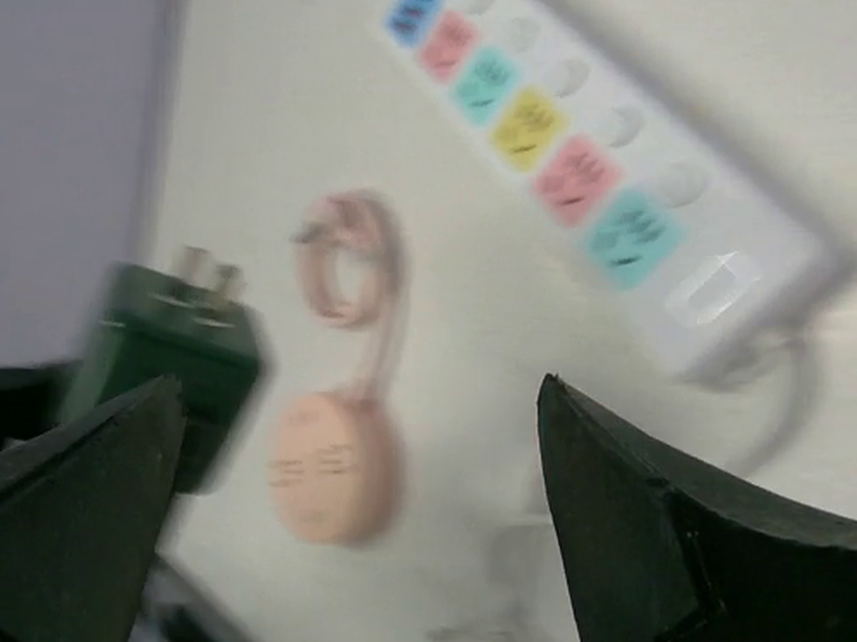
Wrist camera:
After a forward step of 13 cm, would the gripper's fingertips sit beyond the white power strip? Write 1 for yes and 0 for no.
1
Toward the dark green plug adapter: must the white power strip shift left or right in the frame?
Left
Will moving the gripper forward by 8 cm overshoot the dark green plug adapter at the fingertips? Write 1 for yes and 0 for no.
1
